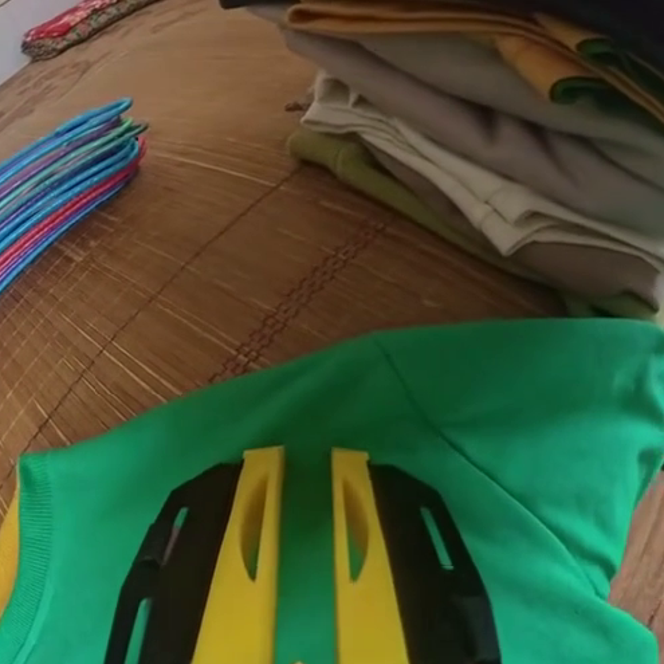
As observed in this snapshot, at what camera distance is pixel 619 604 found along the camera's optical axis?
132 mm

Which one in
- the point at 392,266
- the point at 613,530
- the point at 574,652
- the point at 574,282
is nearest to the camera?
the point at 574,652

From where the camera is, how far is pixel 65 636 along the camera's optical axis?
5.15 inches

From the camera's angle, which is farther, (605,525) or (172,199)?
(172,199)

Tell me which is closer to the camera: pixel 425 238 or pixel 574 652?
pixel 574 652

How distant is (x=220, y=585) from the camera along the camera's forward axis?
64 millimetres

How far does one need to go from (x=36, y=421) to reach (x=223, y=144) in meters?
0.321

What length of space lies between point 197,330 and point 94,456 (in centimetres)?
10.5

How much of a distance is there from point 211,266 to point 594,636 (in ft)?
1.095

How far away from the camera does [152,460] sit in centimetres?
18.5

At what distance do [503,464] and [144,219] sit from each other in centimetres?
34.4

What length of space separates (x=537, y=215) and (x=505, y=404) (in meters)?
0.126

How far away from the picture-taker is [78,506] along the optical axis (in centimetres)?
16.9

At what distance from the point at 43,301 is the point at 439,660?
378mm

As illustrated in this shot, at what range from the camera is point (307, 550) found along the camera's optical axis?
0.490 feet

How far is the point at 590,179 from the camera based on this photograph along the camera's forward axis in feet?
0.609

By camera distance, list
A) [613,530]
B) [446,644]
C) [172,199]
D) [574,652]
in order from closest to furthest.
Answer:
1. [446,644]
2. [574,652]
3. [613,530]
4. [172,199]

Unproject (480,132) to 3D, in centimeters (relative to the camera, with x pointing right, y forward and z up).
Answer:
(9.0, 21.7, 12.8)

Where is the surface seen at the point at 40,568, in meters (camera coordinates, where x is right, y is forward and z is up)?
(-0.176, 0.151, -0.126)

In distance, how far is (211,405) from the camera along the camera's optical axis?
200 mm

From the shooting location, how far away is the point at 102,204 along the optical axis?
351 mm

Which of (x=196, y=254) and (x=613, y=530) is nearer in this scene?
(x=613, y=530)

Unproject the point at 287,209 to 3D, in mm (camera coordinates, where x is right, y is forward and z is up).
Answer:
(-34, 308, 100)
